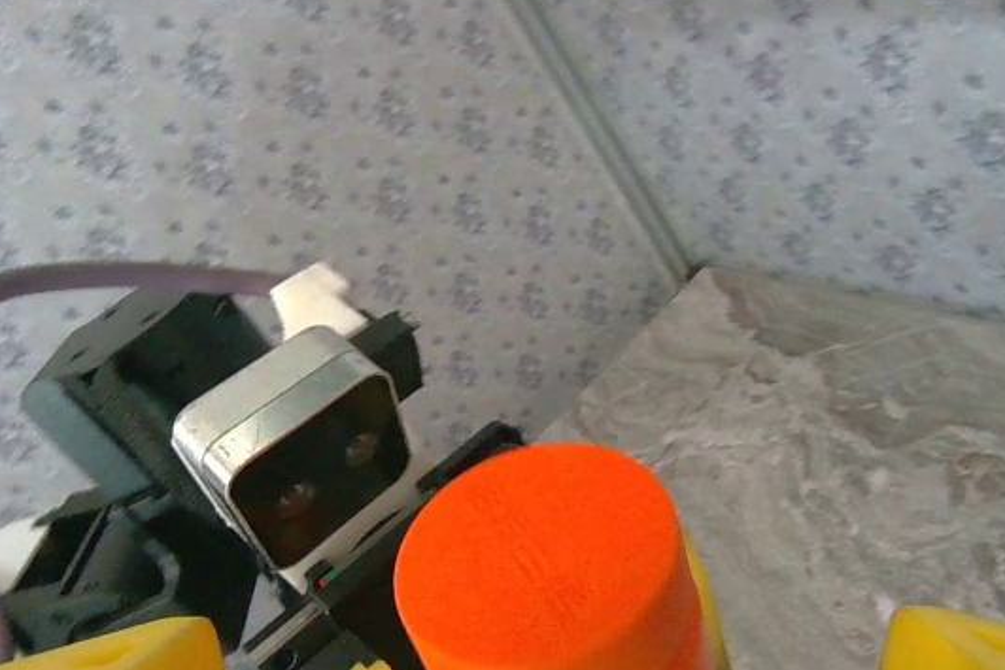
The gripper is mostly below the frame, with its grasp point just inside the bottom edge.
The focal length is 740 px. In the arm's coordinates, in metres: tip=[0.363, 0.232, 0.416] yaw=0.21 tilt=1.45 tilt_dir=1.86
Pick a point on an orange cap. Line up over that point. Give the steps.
Orange cap: at (497, 603)
Spot straight below the gripper: (568, 664)
Offset right in the picture ≈ -0.010 m
Offset up in the picture ≈ 0.012 m
Picture right, in the arm's axes = (cos(yaw), sin(yaw)) = (cos(0.21), sin(0.21)) = (0.978, 0.208)
Picture up, in the arm's axes = (-sin(yaw), cos(yaw)) = (-0.208, 0.978)
Move = offset right · picture right + offset up · picture up = -0.010 · (0.978, 0.208) + 0.012 · (-0.208, 0.978) = (-0.012, 0.010) m
New position = tip + move = (0.363, 0.232) + (-0.012, 0.010) = (0.351, 0.242) m
Distance to move = √((-0.012)² + 0.010²) = 0.016 m
Lined up to begin with (within 0.02 m)? 0.016 < 0.02, so yes
